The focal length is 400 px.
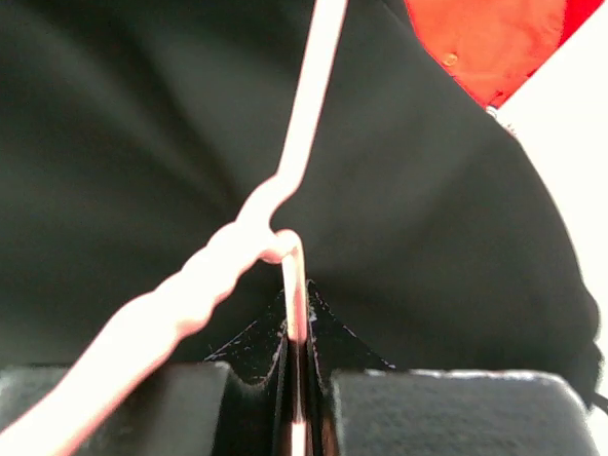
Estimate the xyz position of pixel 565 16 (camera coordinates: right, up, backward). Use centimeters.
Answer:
(24.7, 19.9, -37.5)

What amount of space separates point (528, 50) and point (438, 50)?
8.9 centimetres

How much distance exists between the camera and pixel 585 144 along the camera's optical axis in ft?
1.269

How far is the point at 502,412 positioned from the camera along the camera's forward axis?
0.103 ft

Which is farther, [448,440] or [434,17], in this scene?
[434,17]

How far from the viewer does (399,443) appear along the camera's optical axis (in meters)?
0.030

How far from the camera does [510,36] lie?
401 mm

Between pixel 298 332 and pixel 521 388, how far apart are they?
70 millimetres

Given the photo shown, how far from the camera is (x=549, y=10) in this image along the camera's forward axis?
38.1cm

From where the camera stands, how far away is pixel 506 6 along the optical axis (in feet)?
1.323

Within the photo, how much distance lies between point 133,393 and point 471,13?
49.2cm

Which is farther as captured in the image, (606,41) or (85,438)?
(606,41)

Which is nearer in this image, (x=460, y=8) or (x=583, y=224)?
(x=583, y=224)

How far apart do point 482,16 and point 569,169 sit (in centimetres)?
18.1

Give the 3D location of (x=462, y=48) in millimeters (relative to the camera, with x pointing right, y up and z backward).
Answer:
(169, 190, -424)

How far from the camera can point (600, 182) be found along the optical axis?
368mm

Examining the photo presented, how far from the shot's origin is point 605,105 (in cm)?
38.3

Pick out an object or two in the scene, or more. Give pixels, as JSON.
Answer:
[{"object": "pink hanger", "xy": [309, 106]}]
